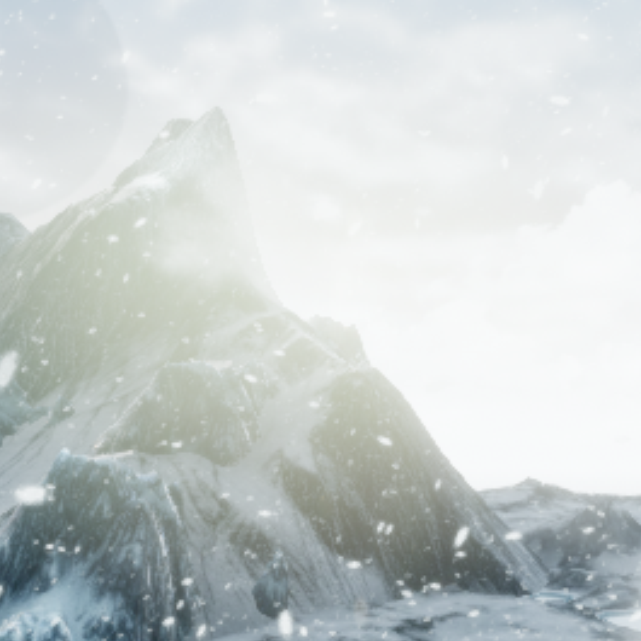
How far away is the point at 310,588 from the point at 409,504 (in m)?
7.60

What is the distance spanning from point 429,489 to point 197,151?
124 feet

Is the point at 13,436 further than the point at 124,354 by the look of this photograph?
No

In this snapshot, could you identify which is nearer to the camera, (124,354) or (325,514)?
(325,514)

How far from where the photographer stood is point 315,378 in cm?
4314

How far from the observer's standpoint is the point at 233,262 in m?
52.8

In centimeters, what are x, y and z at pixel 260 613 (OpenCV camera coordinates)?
(-185, 1028, 2822)

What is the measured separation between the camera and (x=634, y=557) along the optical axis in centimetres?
4151

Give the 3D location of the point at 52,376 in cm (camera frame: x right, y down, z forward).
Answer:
(-1459, 316, 4746)

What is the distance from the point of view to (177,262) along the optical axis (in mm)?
55010

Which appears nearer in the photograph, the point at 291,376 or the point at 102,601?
the point at 102,601

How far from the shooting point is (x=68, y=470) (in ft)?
95.8

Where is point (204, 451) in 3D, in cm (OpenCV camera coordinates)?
(-473, 575, 3559)

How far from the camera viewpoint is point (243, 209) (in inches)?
2523

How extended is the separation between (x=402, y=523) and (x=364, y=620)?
26.8ft

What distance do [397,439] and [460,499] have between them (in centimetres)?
449

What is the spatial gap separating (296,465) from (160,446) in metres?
5.80

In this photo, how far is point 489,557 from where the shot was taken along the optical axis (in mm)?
35312

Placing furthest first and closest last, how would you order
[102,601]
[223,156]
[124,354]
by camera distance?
[223,156] → [124,354] → [102,601]

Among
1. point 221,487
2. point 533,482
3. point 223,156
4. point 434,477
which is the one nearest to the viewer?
point 221,487

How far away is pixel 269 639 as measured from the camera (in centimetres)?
2443

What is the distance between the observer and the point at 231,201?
62299 millimetres

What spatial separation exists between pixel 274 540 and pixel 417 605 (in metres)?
6.12
